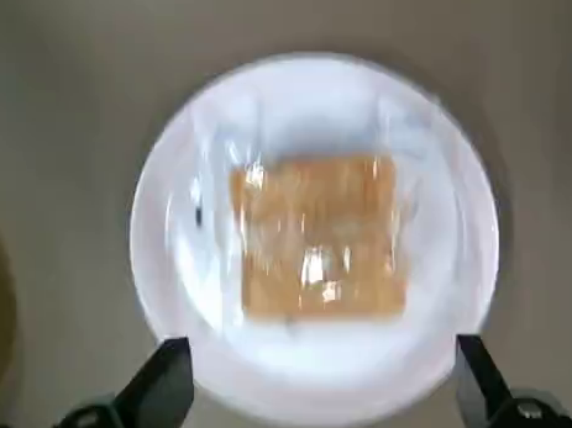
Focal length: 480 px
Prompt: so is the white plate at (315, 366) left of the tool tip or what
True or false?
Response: True

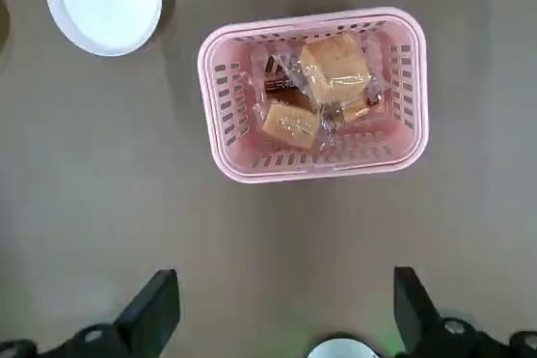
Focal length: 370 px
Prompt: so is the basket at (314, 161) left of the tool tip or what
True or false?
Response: False

